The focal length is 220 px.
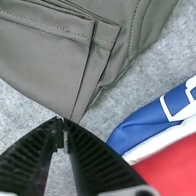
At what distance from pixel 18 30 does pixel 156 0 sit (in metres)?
0.11

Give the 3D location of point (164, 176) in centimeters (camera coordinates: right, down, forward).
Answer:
(4.3, 5.1, 15.3)

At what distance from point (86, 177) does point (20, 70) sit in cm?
12.5

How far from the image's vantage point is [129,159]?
0.603 ft

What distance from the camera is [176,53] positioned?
0.19m

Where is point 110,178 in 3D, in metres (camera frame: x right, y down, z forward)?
(0.005, 0.031, 0.089)

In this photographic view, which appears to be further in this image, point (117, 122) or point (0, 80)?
point (117, 122)

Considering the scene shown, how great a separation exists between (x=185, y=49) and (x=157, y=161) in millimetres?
90

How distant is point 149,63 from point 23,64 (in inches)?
4.14

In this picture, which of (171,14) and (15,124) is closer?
(171,14)

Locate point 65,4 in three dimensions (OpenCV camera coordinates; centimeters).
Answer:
(-2.4, -7.0, 16.5)

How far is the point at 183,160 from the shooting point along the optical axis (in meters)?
0.15

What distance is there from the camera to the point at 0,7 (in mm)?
163

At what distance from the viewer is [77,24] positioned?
17.0 centimetres

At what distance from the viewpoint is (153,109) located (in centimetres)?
19.0

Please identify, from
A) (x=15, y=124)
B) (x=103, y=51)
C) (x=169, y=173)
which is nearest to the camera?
(x=169, y=173)

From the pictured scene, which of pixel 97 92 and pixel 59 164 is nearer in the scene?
pixel 97 92

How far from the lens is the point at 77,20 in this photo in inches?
6.64

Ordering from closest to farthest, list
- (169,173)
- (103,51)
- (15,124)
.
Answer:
(169,173), (103,51), (15,124)

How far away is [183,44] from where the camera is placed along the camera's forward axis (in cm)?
18.3

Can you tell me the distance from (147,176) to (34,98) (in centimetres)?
11.0

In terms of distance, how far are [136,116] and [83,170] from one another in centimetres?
11.0

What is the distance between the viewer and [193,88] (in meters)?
0.18
